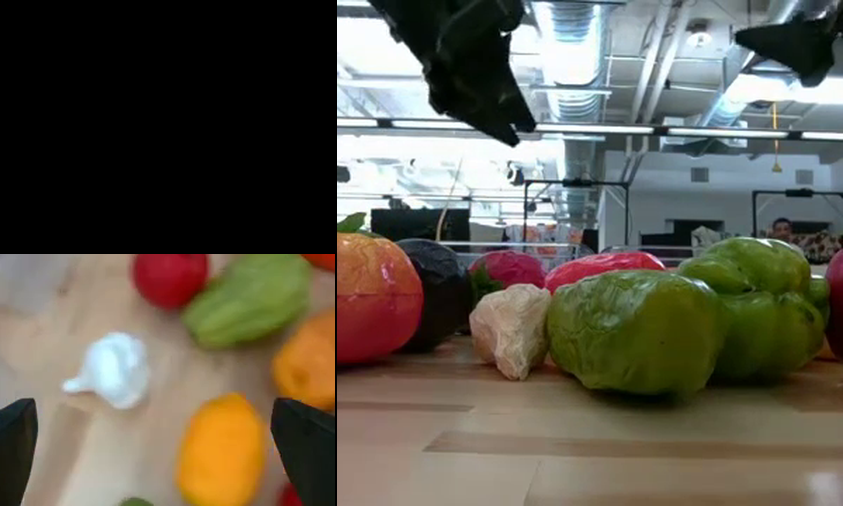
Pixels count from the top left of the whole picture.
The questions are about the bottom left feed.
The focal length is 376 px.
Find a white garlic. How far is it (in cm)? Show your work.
Position in the image: (115, 367)
Endpoints: (101, 397), (122, 333)
Span in the image = sqrt((122 - 101)**2 + (397 - 333)**2) = 67 px
True span ~ 5.2 cm
Distance from the camera = focal length * true span / span in the image = 376 * 5.2 / 67 = 29.2 cm
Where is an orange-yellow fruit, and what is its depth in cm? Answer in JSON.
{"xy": [221, 455], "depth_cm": 22.9}
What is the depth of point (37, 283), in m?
0.375
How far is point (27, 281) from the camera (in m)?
0.378
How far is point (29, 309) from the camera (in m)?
0.362
